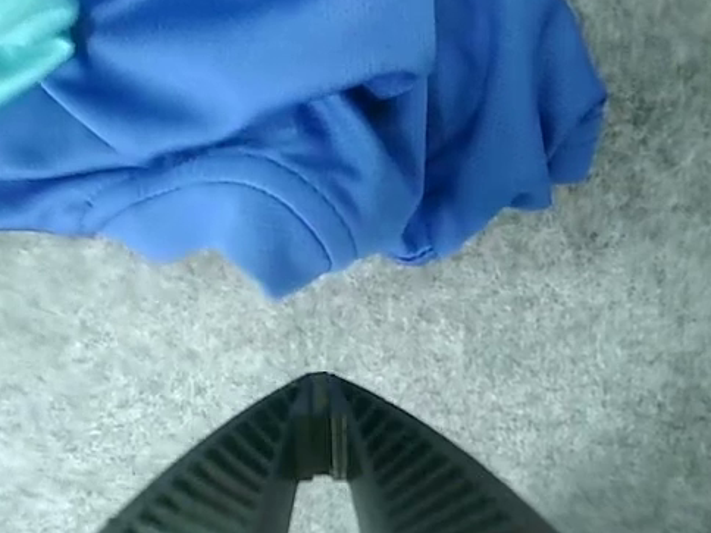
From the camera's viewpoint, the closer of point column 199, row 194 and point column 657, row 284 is point column 199, row 194.
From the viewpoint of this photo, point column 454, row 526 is 3.4 inches away.
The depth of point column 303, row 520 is 8.6 inches.
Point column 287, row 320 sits 8.0 inches from the camera.
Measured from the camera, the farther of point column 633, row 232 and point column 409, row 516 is point column 633, row 232.
